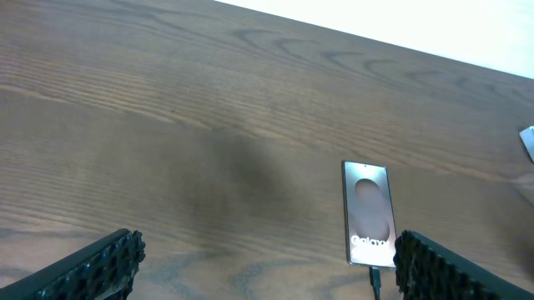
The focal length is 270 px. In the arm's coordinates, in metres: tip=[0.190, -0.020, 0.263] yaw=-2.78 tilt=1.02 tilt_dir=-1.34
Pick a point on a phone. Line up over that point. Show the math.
Phone: pixel (370, 220)
Going straight down, the gripper lands at: (220, 294)
Gap right in the image ≈ 0.211 m
Gap up in the image ≈ 0.102 m
Image right, in the arm's axes = (cos(yaw), sin(yaw)) = (cos(-2.78), sin(-2.78)) = (-0.935, -0.354)
Image up, in the arm's axes = (-sin(yaw), cos(yaw)) = (0.354, -0.935)
Move = gap right * image right + gap up * image up = 0.211 * (-0.935, -0.354) + 0.102 * (0.354, -0.935) = (-0.161, -0.170) m
New position = tip + move = (0.190, -0.020) + (-0.161, -0.170) = (0.029, -0.190) m
Distance to move = sqrt((-0.161)^2 + (-0.170)^2) = 0.234 m
Lined up before the move (within 0.02 m)? 0.234 >= 0.02, so no
